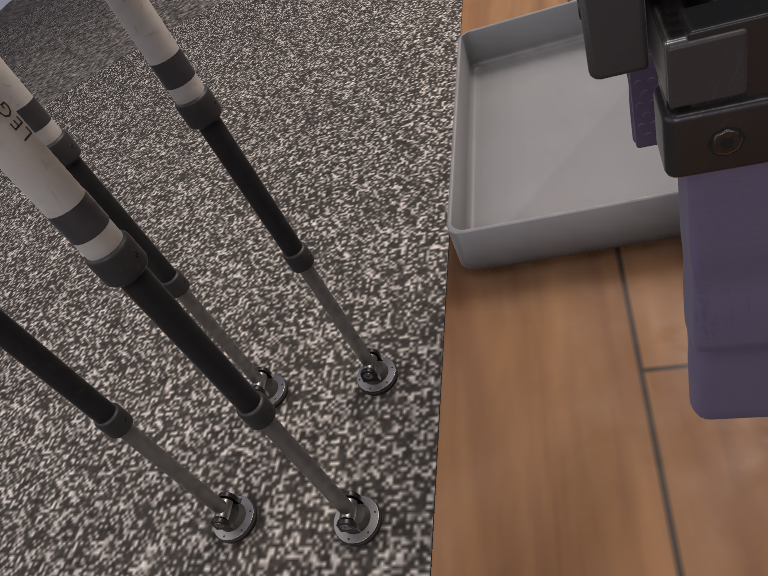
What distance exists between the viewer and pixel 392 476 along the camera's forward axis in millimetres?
1276

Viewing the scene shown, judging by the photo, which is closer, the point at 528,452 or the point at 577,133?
the point at 528,452

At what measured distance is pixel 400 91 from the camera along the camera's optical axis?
2303mm

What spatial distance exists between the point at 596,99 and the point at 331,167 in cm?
173.2

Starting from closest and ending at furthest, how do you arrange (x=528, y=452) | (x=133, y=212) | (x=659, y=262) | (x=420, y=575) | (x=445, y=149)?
(x=528, y=452)
(x=659, y=262)
(x=420, y=575)
(x=445, y=149)
(x=133, y=212)

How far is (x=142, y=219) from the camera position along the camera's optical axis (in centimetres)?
233.9

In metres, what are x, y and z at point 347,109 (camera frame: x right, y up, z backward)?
(-0.136, 0.666, -2.352)

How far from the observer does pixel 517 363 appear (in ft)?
1.074

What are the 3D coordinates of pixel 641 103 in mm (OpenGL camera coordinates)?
(90, 65, -221)

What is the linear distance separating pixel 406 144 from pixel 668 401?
1.849 meters

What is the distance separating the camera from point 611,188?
15.04 inches

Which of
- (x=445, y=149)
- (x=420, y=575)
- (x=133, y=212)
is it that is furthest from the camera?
(x=133, y=212)

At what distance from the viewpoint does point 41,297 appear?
2220 mm

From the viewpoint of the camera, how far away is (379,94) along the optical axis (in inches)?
92.24

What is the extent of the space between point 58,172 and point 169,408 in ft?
3.606

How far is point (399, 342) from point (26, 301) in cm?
149.9

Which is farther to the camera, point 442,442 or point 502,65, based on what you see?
point 502,65

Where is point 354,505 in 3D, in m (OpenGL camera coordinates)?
(-0.056, -0.410, -1.189)

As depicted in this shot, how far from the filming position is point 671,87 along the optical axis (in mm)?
91

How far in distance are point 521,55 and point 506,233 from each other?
0.235 metres

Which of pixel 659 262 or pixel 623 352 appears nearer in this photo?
pixel 623 352

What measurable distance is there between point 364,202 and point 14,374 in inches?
47.88

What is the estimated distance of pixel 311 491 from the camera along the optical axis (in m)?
1.319
